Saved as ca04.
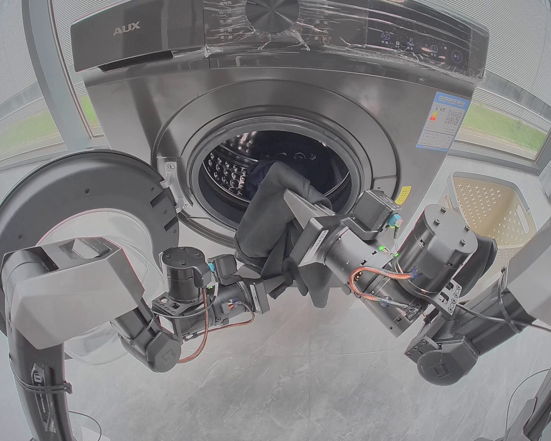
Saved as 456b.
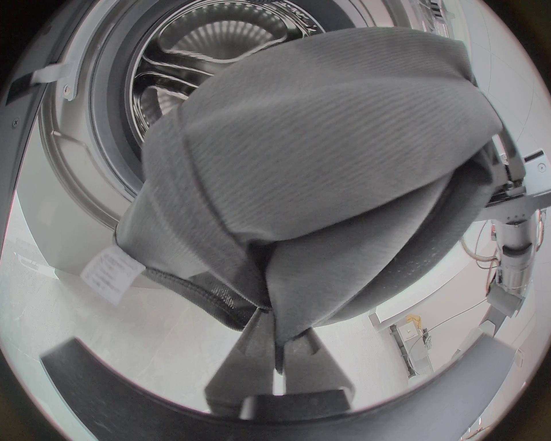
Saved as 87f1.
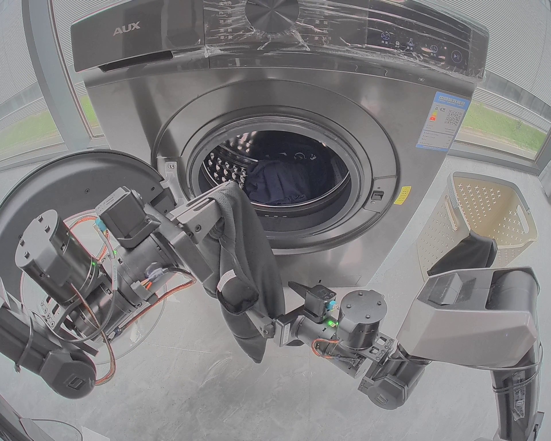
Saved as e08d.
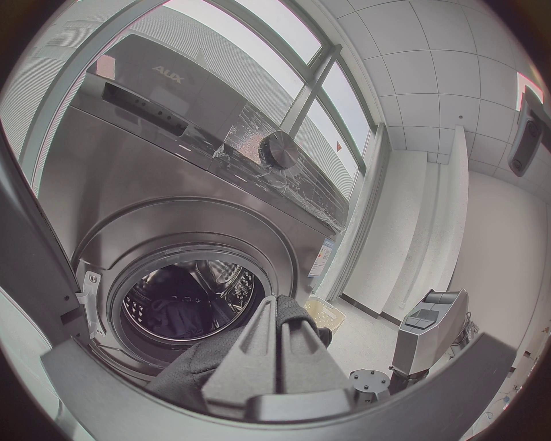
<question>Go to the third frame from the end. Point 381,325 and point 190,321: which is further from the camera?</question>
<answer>Point 381,325</answer>
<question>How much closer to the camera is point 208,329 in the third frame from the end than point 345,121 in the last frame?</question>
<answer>44.8 inches</answer>
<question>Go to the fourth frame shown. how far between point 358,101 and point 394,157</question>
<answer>48.7 inches</answer>
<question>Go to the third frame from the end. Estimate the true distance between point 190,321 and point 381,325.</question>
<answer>71.8 inches</answer>
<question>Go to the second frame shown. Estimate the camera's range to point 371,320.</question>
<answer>49.2 inches</answer>
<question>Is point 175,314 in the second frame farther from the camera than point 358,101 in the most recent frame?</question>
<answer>No</answer>
